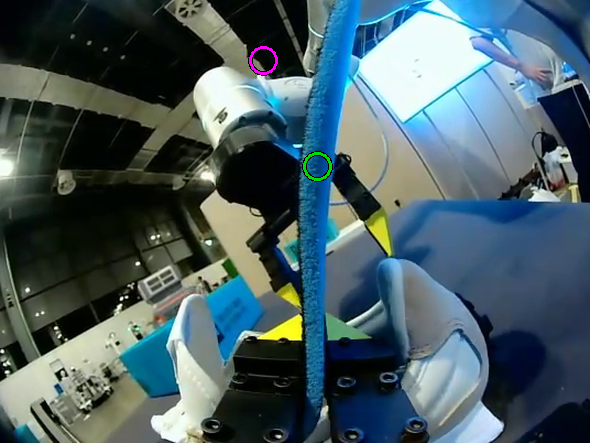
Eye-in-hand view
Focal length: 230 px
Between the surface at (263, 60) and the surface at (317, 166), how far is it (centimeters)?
585

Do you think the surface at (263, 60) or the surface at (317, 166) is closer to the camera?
surface at (317, 166)

